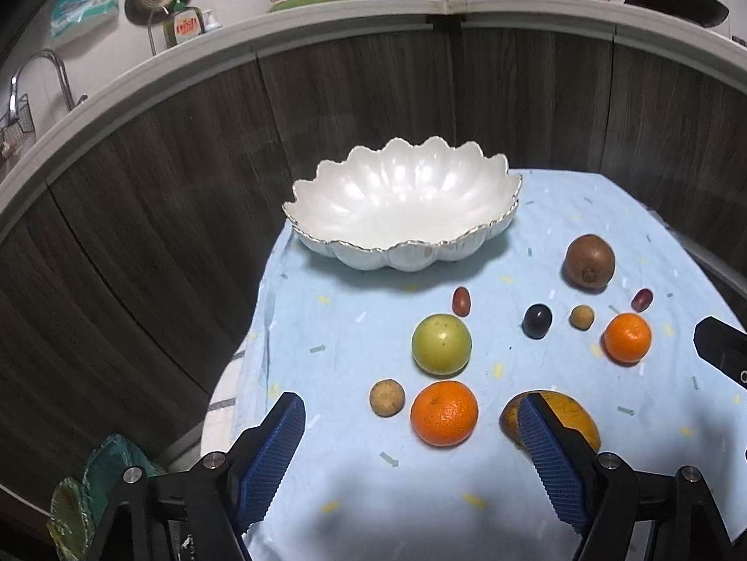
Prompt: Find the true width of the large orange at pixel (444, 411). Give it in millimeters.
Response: 45mm.

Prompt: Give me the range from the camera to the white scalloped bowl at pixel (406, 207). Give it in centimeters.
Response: 42.5cm.

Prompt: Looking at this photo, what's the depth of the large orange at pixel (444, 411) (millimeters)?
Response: 198mm.

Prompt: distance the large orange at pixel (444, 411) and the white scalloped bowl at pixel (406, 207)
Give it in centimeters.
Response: 30.9cm.

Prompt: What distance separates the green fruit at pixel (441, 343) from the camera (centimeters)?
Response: 23.3cm.

